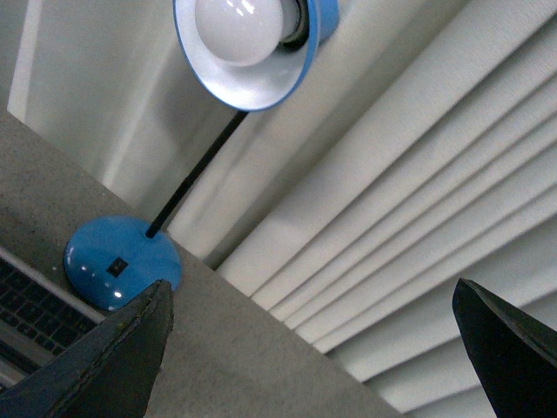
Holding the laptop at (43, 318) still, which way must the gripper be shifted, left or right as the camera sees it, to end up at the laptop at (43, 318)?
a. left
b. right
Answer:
a. left
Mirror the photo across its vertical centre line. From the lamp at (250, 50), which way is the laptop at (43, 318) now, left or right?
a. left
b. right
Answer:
b. right
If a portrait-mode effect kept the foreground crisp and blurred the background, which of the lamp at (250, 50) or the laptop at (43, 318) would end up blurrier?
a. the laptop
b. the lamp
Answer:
a. the laptop
